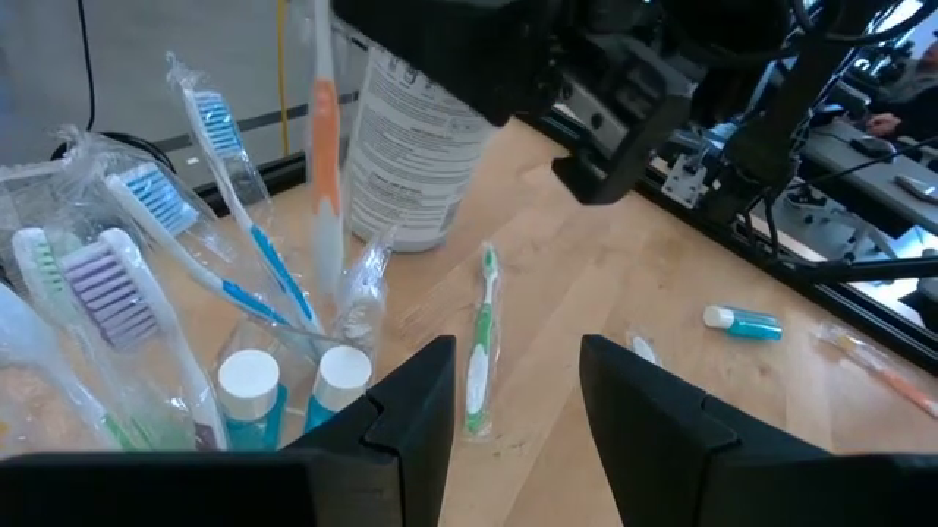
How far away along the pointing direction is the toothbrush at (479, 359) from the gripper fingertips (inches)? 8.2 inches
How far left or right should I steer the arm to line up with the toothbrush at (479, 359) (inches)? 0.2 inches left
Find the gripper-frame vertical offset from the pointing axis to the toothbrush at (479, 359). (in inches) 5.0 inches down
